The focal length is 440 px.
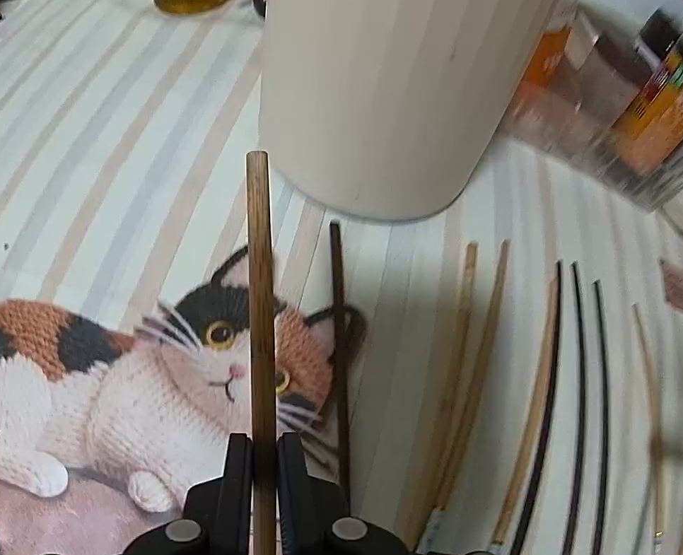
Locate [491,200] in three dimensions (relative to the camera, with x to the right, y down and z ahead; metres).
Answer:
(0.118, -0.061, 0.319)

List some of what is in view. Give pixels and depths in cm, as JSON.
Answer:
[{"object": "tall cream ribbed holder", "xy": [406, 37], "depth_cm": 16.3}, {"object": "striped mat", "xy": [60, 136], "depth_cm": 27.7}, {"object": "brown wooden chopstick", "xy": [259, 305], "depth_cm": 12.6}]

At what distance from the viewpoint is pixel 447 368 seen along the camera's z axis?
0.251 m

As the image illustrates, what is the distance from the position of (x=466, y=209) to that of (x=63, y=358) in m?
0.288

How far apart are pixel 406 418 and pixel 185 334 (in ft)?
0.440

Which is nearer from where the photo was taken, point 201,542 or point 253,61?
point 201,542

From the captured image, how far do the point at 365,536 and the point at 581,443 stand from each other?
9.54 inches

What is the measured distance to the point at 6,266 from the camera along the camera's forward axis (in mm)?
222

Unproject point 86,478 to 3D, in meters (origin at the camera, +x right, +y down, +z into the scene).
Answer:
(-0.133, 0.105, 0.181)

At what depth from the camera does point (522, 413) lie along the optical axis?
24.8 centimetres

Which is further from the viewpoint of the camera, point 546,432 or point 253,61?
point 253,61

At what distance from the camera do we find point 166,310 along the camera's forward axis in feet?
0.762

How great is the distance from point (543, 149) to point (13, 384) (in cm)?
45.3

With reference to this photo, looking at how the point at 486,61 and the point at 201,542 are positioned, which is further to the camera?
the point at 486,61

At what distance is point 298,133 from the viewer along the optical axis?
23.9cm

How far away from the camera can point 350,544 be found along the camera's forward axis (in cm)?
7.2

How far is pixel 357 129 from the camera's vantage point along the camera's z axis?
0.217m

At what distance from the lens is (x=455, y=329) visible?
0.864ft
